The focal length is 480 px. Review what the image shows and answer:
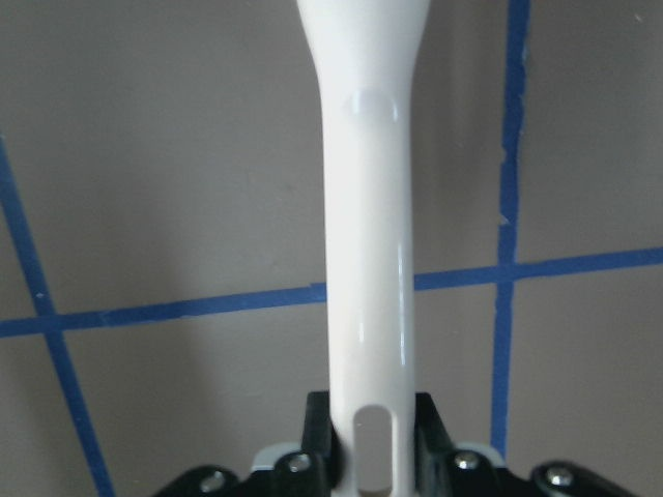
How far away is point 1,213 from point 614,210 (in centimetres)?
30.2

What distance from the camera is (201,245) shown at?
0.238 metres

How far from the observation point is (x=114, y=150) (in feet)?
0.721

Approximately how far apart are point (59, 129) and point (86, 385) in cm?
13.9

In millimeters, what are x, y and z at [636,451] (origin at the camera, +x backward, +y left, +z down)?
(-299, -188, 130)

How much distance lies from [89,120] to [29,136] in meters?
0.029

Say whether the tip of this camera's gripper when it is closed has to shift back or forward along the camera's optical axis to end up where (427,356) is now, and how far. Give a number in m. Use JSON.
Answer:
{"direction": "forward", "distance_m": 0.107}

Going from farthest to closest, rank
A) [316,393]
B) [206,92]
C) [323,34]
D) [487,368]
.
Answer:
1. [487,368]
2. [206,92]
3. [316,393]
4. [323,34]

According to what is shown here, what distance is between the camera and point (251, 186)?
229 millimetres

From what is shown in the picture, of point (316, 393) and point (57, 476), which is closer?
point (316, 393)

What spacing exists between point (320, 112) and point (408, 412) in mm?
139

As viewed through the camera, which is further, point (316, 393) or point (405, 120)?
point (316, 393)

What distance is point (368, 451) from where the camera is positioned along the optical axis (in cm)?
14.0

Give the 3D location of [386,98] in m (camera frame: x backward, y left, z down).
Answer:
(-0.129, -0.013, -0.039)

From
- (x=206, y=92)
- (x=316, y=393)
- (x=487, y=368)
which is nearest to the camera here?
(x=316, y=393)

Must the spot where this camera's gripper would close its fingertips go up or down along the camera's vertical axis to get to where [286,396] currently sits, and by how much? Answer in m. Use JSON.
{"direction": "down", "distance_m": 0.026}

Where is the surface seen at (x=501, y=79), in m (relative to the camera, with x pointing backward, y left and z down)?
(-0.217, -0.075, -0.075)

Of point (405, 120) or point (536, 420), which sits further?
point (536, 420)

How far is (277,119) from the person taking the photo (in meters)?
0.219

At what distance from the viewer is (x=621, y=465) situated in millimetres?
302

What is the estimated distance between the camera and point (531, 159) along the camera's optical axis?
231 millimetres

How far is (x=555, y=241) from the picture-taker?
247mm

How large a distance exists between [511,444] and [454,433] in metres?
0.038

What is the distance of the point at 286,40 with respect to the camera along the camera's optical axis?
0.679 ft

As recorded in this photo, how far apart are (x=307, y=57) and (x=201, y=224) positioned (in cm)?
9.3

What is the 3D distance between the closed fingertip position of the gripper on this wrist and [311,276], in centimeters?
10.1

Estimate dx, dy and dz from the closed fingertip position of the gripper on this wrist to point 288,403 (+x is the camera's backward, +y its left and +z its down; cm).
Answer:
(-11.4, 3.9, 3.0)
